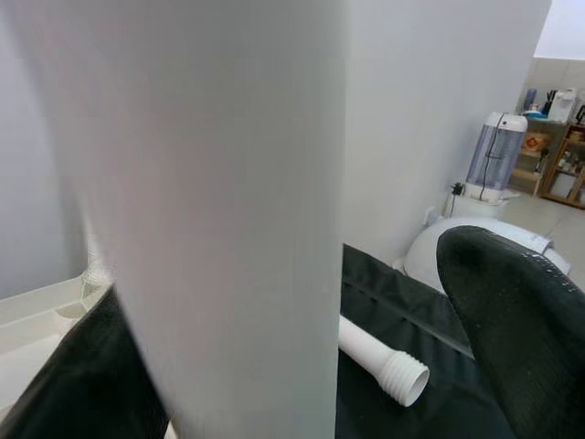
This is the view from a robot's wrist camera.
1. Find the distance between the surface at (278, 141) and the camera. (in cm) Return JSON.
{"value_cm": 5.8}
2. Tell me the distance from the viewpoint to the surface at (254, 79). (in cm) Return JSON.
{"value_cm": 5.5}
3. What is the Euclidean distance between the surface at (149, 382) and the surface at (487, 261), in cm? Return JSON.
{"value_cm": 7.2}
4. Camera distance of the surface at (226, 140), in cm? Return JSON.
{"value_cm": 5.7}
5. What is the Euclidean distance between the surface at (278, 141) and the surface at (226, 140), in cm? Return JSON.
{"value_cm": 0.8}
